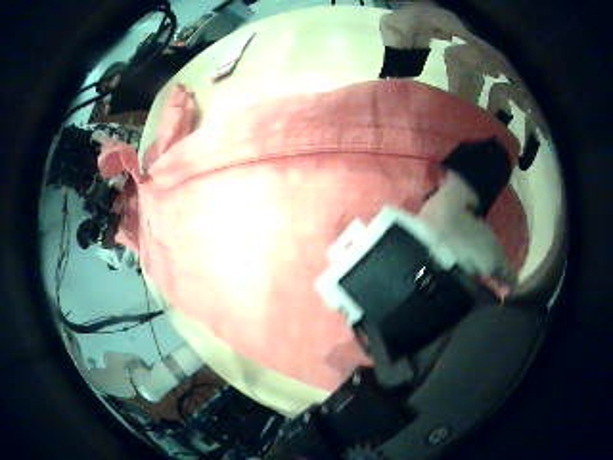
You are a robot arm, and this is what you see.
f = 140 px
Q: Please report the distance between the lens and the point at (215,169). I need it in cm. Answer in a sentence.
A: The point at (215,169) sits about 8.5 cm away.
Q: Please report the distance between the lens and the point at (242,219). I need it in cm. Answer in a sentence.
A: The point at (242,219) sits about 8.7 cm away.
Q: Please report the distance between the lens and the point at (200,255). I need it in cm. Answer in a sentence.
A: The point at (200,255) sits about 10.9 cm away.
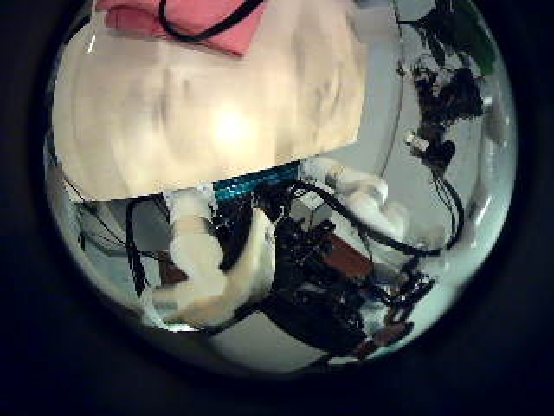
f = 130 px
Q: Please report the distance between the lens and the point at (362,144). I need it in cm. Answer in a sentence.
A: The point at (362,144) sits about 105.6 cm away.
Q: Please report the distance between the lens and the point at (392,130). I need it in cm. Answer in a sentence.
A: The point at (392,130) sits about 83.6 cm away.
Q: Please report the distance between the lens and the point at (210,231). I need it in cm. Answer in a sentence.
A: The point at (210,231) sits about 19.4 cm away.
